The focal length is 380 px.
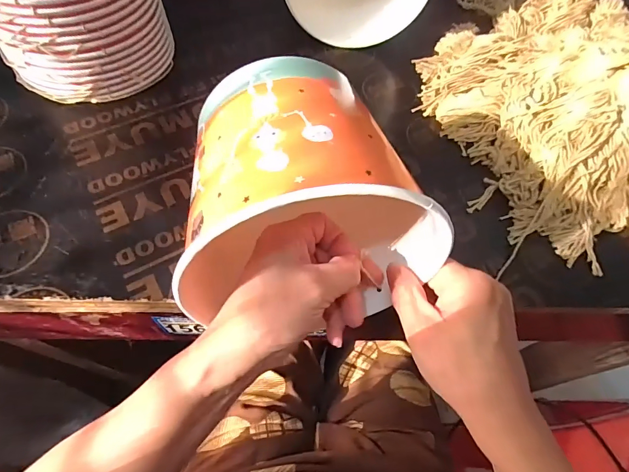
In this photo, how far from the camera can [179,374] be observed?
22.3 cm

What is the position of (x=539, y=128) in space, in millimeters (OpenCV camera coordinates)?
(219, -105, 370)

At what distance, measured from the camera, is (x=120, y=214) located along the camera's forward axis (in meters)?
0.337

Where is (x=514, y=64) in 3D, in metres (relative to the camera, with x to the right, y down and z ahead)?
(0.216, -0.185, 0.412)

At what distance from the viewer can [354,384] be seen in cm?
53.9

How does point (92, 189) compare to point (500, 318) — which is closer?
point (500, 318)

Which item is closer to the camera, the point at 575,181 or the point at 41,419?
the point at 575,181

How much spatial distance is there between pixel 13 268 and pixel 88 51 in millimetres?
204

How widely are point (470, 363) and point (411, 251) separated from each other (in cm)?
8.7

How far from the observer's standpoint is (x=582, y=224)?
1.116 ft

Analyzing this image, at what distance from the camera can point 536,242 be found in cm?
34.5

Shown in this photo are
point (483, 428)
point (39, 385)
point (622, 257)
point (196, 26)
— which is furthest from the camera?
point (39, 385)

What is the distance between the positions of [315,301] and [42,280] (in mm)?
230

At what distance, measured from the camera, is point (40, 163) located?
1.169ft

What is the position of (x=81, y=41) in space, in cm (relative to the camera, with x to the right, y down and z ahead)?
(-21.1, -17.6, 34.5)

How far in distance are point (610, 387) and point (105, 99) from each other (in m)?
2.079

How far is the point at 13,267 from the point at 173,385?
190 mm

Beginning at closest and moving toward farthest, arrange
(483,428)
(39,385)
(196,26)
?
(483,428)
(196,26)
(39,385)

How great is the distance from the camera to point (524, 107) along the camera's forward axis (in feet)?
1.250

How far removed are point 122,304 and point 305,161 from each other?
213 millimetres

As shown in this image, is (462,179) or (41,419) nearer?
(462,179)

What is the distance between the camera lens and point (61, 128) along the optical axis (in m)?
0.378

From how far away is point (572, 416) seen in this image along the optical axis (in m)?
0.608
